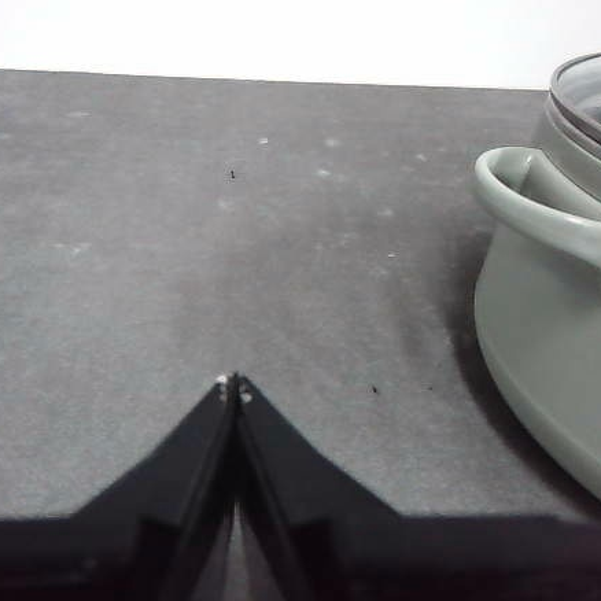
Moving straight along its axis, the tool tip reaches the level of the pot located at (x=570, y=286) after 96 millimeters.
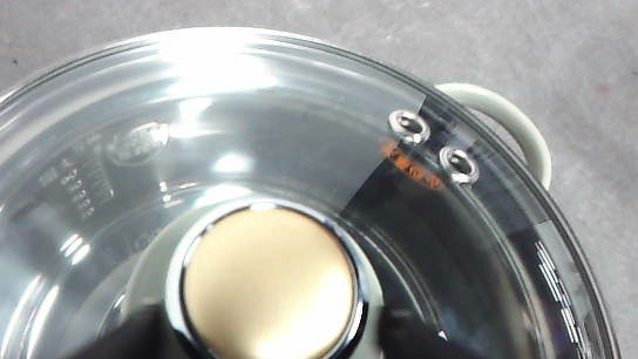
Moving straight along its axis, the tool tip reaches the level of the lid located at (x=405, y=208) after 86 millimeters.
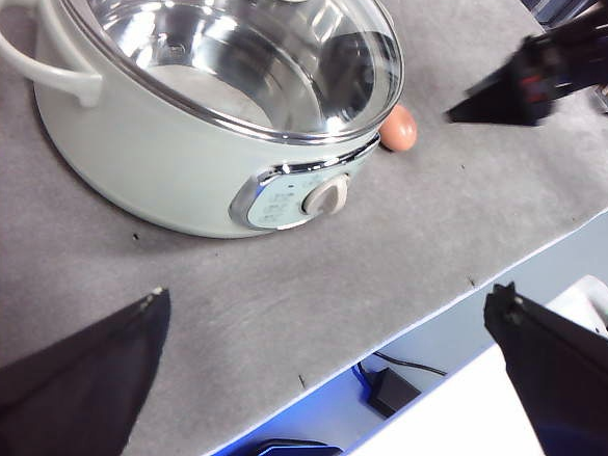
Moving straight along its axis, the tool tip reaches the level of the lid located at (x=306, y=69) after 309 millimeters.
